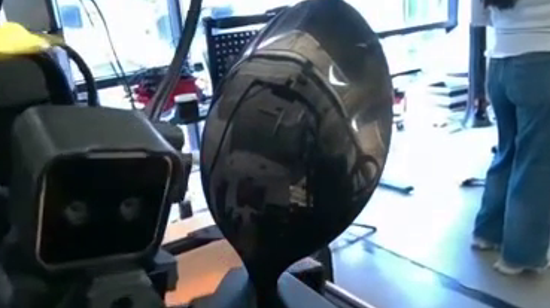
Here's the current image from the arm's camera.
Measure the width of the dark spoon at (300, 116) from the image. -> 4.7 cm
How far away does the person at (529, 103) sit from the point where this was shot? -> 174.5 cm
Next, the distance between the person at (529, 103) and the dark spoon at (300, 116). -> 201.4 cm
